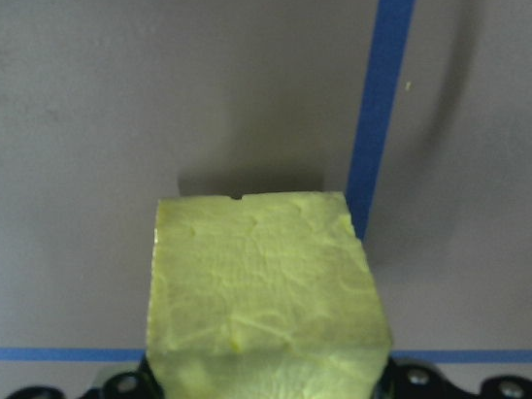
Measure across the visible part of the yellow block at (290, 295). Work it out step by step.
Physical size ≈ 5.8 cm
Edge pixels: (150, 295), (377, 295)
Size in pixels = 377 − 150 = 227 px
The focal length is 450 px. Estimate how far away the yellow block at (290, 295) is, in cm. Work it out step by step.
Depth = focal length × physical size ÷ size in pixels = 450 × 5.8 ÷ 227 = 11.5 cm
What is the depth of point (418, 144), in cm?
15.2
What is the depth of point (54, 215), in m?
0.17
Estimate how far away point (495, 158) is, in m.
0.15
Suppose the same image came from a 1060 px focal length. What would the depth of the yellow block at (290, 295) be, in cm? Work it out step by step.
Depth = focal length × physical size ÷ size in pixels = 1060 × 5.8 ÷ 227 = 27.1 cm
